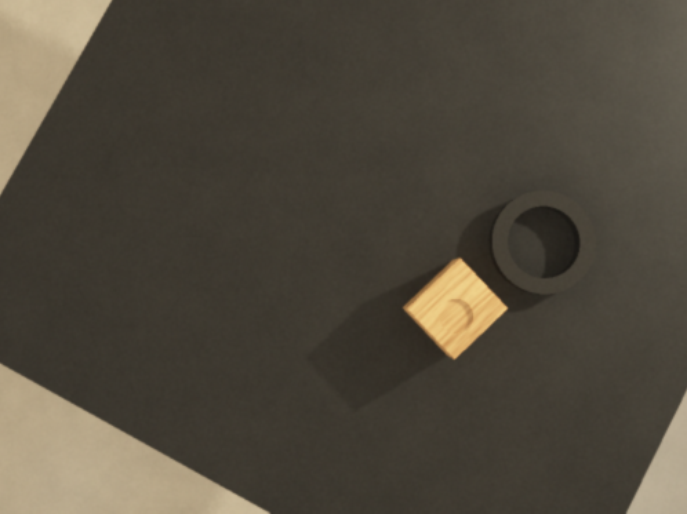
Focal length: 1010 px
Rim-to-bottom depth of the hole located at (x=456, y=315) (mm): 3
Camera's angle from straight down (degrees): 2
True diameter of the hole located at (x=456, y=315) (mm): 35
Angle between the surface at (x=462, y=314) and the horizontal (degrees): 1
